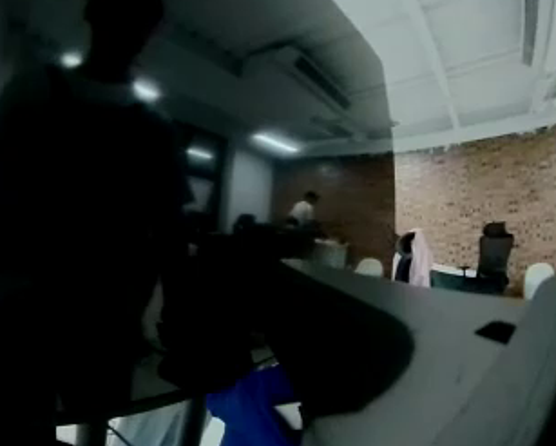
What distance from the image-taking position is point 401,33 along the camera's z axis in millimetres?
2303

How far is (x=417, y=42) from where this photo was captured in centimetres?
243.4

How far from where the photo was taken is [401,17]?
6.780 feet

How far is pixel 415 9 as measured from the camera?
5.949 ft

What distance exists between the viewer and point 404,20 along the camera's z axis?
2.110 m

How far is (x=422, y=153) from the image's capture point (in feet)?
16.345

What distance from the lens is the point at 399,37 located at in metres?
2.355
